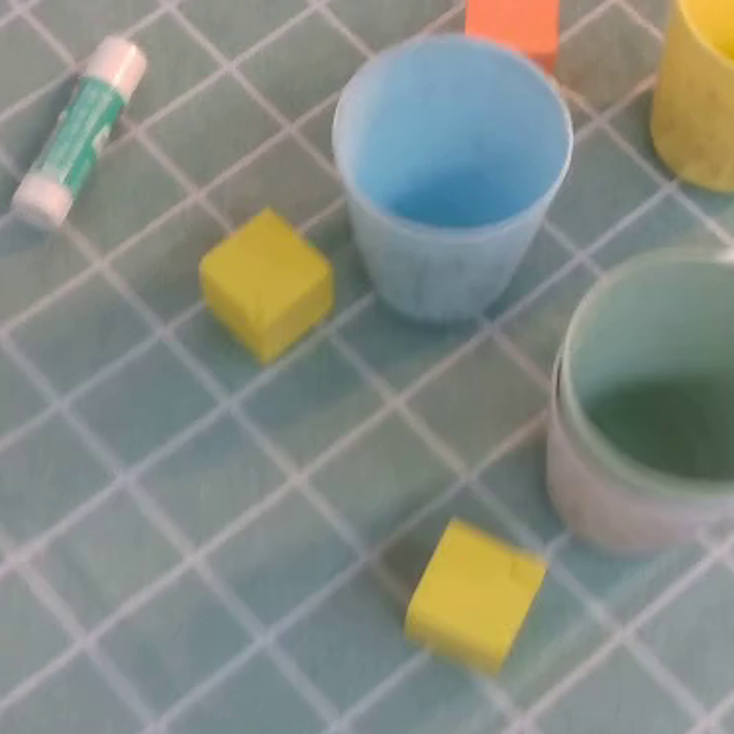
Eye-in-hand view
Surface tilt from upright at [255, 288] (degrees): 88
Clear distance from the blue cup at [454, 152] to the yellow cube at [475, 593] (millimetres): 80
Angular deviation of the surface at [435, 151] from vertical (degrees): 7
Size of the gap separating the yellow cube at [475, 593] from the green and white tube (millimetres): 194
